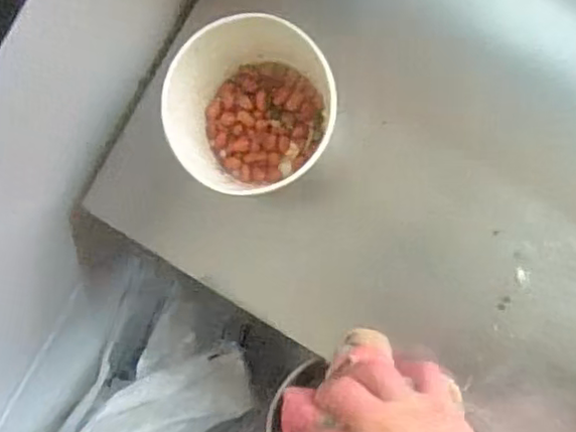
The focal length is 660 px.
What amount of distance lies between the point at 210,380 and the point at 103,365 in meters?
0.145

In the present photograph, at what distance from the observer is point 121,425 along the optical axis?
79.9cm

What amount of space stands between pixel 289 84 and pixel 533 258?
0.754 ft

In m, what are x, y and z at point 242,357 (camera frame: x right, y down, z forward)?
(-0.057, 0.177, 0.828)

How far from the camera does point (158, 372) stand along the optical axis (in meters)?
0.814

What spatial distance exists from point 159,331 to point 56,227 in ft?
0.864

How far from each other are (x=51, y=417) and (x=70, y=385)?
44mm

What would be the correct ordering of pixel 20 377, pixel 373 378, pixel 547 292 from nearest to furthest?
pixel 373 378, pixel 547 292, pixel 20 377

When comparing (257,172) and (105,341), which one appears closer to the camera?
(257,172)

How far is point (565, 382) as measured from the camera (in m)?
0.511

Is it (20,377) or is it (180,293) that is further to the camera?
(180,293)

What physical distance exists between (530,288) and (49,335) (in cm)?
47.0

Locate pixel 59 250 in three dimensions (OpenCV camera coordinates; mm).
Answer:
(-211, 32, 622)

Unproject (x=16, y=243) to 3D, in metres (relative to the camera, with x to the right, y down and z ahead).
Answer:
(-0.222, 0.022, 0.552)

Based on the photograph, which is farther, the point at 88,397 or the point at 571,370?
the point at 88,397

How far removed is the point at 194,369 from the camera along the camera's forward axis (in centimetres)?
82.3

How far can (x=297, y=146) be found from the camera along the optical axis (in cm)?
51.7

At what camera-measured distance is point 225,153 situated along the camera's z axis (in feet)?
1.735

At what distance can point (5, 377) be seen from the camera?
64.3 centimetres

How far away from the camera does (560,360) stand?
508 millimetres

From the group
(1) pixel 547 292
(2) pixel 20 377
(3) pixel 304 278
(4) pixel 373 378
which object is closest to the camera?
(4) pixel 373 378

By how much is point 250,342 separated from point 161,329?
0.110 m

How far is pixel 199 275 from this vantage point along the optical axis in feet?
1.784
